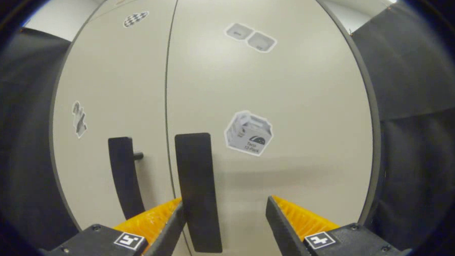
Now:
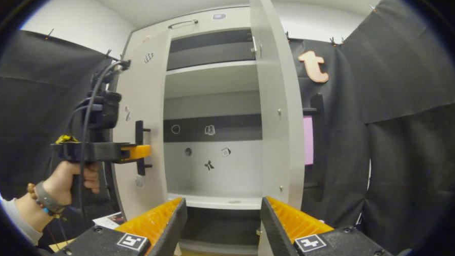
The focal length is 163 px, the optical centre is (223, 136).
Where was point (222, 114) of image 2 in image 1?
hidden
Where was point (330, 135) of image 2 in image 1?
hidden
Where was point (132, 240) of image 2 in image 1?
on the gripper
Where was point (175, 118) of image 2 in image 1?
hidden
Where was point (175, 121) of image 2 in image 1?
hidden
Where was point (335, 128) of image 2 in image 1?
hidden
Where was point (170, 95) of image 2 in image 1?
hidden
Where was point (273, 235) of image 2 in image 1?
on the gripper
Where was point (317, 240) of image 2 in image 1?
on the gripper
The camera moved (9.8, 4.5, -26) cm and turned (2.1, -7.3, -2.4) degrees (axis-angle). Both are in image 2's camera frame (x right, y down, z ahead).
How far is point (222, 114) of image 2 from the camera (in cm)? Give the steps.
In image 1: hidden, so can't triangulate
Depth ~ 69.3 cm
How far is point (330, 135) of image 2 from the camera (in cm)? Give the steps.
In image 1: hidden, so can't triangulate
Depth ~ 84.2 cm
